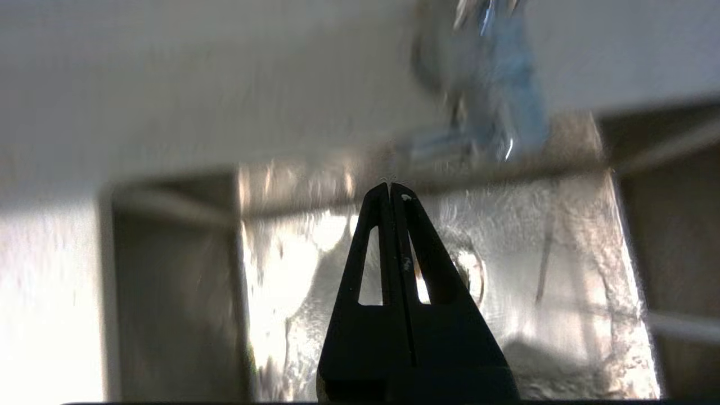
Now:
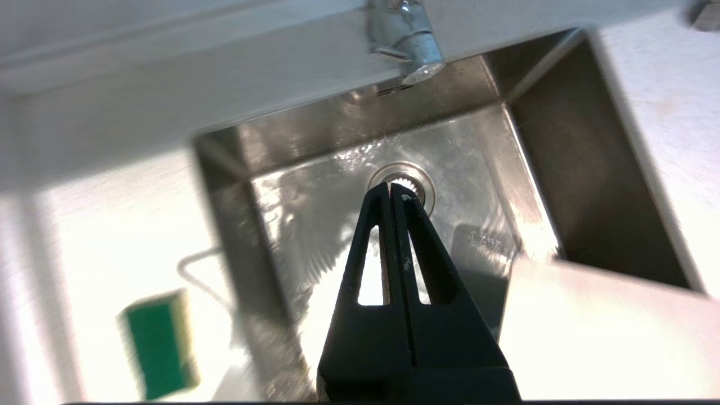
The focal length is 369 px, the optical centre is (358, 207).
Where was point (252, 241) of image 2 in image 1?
[215, 321]
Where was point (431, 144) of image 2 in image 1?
[491, 215]
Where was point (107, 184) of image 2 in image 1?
out of view
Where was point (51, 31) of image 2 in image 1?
out of view
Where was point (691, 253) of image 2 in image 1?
out of view
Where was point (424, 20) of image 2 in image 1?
[524, 53]
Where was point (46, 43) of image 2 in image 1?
out of view
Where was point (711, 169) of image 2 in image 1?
out of view
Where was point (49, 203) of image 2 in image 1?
out of view
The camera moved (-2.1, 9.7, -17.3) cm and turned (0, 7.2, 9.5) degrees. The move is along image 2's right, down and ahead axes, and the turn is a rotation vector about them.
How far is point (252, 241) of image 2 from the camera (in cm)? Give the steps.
Same point in image 1: (215, 321)
Lens distortion: small
With the camera's turn undone = (215, 321) rotated by (0, -7.2, -9.5) degrees = (181, 355)
Disparity in y = 355 - 241 = 114 px
Pixels from centre = 355 - 207 = 148 px
Depth = (focal length · move down - pixels from centre · move ahead) / disparity = (369 · 9.7 - 148 · (-17.3)) / 114 = (3579.3 - (-2560.4)) / 114 = 6139.7 / 114 = 53.9 cm
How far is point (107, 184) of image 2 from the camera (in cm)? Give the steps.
Same point in image 1: out of view, so can't triangulate
Estimated depth ≈ 38.2 cm
